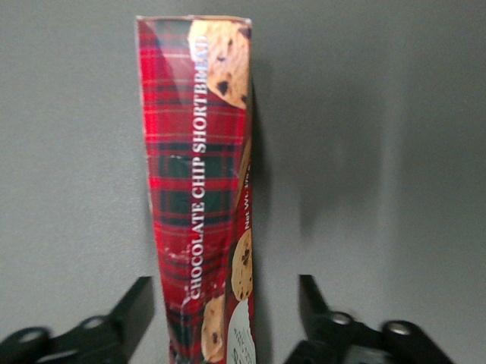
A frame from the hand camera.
left-right and up-down from the gripper's centerline to the cookie box at x=193, y=57: 0.6cm to the left and 10.5cm up
